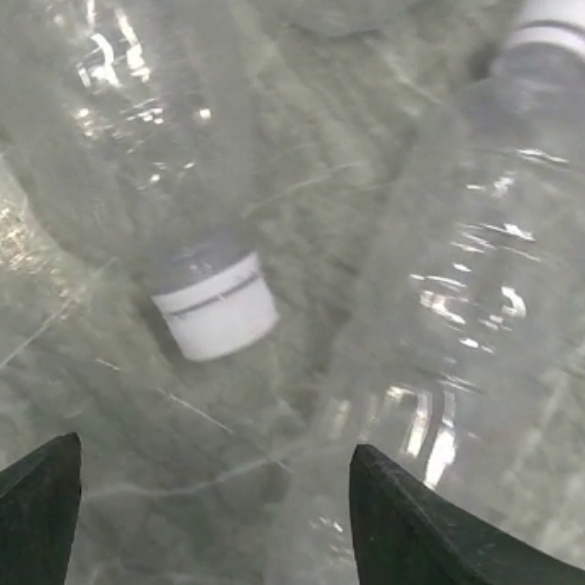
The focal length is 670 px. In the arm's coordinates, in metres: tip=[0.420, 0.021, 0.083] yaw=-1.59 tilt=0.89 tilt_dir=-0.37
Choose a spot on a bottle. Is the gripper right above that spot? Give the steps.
Bottle: at (111, 75)
Going straight down, the gripper lands at: (142, 419)
Gap right in the image: about -0.010 m
Gap up in the image: about 0.105 m
Image right, in the arm's axes = (cos(yaw), sin(yaw)) = (cos(-1.59), sin(-1.59)) = (-0.019, -1.000)
Image up, in the arm's axes = (-sin(yaw), cos(yaw)) = (1.000, -0.019)
Move = gap right * image right + gap up * image up = -0.010 * (-0.019, -1.000) + 0.105 * (1.000, -0.019) = (0.105, 0.008) m
Goal = tip + move = (0.420, 0.021) + (0.105, 0.008) = (0.525, 0.029) m
Distance to move = sqrt(0.105^2 + 0.008^2) = 0.105 m
Lined up (within 0.02 m)? 0.105 >= 0.02, so no
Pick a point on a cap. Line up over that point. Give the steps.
Cap: at (570, 16)
Going straight down, the gripper lands at: (142, 419)
Gap right in the image: about 0.120 m
Gap up in the image: about 0.126 m
Image right, in the arm's axes = (cos(yaw), sin(yaw)) = (cos(-1.59), sin(-1.59)) = (-0.019, -1.000)
Image up, in the arm's axes = (-sin(yaw), cos(yaw)) = (1.000, -0.019)
Move = gap right * image right + gap up * image up = 0.120 * (-0.019, -1.000) + 0.126 * (1.000, -0.019) = (0.124, -0.122) m
Goal = tip + move = (0.420, 0.021) + (0.124, -0.122) = (0.544, -0.101) m
Distance to move = sqrt(0.124^2 + (-0.122)^2) = 0.174 m
Lined up already (within 0.02 m)? 0.174 >= 0.02, so no
